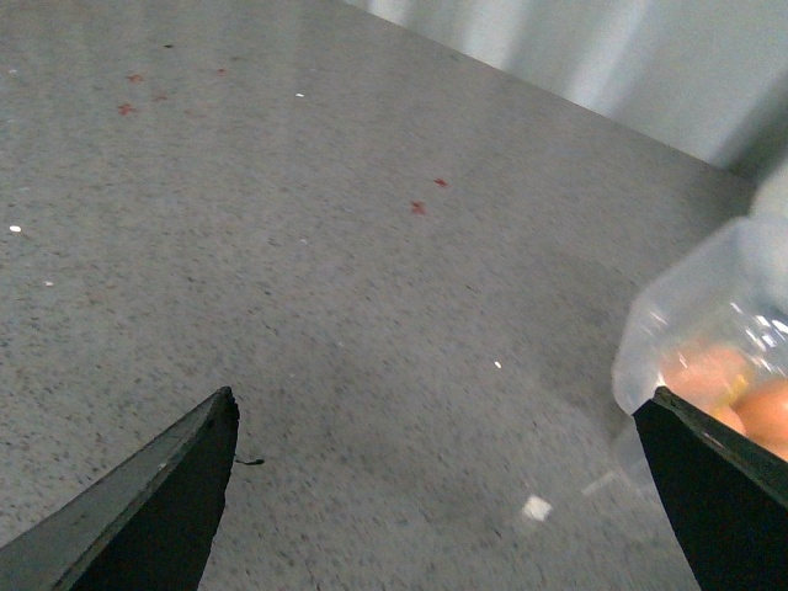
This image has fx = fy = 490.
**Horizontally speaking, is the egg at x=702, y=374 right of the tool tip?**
yes

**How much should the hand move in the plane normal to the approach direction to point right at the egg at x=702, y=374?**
right: 16.1cm, then down: 9.9cm

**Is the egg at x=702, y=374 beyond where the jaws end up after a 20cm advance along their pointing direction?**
no

